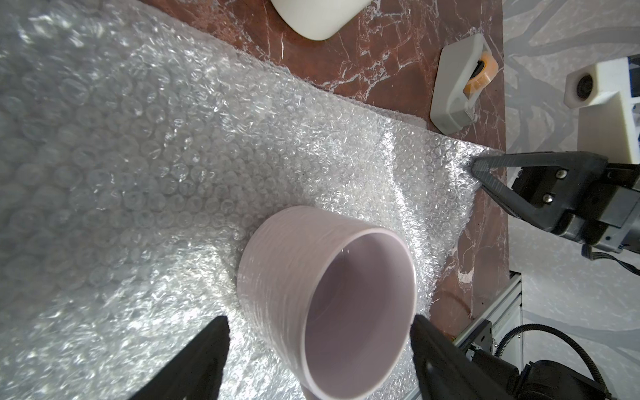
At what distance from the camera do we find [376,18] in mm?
255

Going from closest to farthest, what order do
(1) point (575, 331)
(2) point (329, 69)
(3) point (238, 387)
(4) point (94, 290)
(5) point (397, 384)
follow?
(4) point (94, 290), (3) point (238, 387), (2) point (329, 69), (5) point (397, 384), (1) point (575, 331)

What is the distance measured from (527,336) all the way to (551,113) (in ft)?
1.695

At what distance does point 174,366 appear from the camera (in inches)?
2.63

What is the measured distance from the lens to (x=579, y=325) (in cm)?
50.7

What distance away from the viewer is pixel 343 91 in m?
0.229

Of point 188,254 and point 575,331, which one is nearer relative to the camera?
point 188,254

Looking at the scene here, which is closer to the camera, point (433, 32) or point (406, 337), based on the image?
point (406, 337)

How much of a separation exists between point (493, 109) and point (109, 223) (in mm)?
606

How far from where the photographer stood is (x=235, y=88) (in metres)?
0.168

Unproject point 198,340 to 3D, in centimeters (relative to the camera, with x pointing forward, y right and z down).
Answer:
(7.8, -4.2, 4.5)

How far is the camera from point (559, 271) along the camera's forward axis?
51.9 cm

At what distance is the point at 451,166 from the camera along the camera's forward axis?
23.2cm

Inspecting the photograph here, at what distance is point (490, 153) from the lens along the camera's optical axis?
0.717ft

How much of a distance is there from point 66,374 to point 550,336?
0.849 meters

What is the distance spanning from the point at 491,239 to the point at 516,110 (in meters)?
0.307

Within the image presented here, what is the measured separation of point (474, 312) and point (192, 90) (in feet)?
1.749

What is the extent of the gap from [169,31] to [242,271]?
157 mm

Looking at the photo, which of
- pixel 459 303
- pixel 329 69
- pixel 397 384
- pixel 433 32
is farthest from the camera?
pixel 459 303

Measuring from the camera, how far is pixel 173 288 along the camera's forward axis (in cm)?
14.8

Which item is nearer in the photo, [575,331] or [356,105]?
[356,105]

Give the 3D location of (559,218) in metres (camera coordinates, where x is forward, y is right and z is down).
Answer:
(0.194, 0.206, 0.014)

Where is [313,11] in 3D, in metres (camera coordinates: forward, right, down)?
(0.169, -0.005, -0.134)
